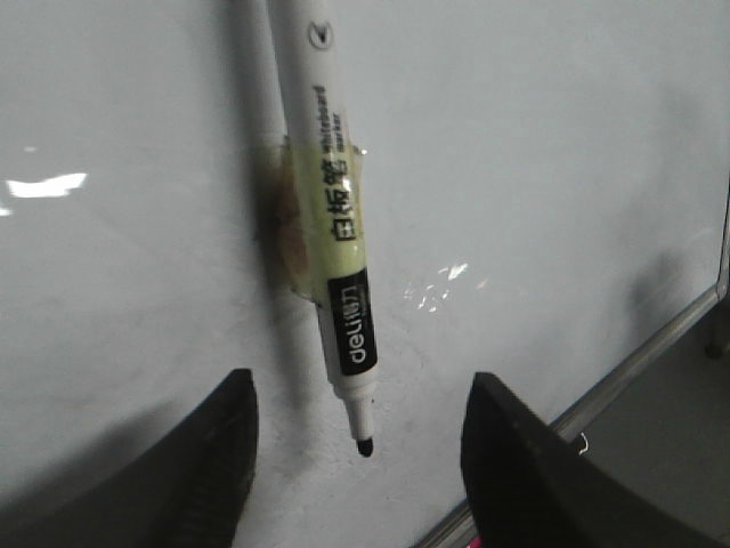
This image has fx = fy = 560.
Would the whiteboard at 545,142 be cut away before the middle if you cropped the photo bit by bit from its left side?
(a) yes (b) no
b

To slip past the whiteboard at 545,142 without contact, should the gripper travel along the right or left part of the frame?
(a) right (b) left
b

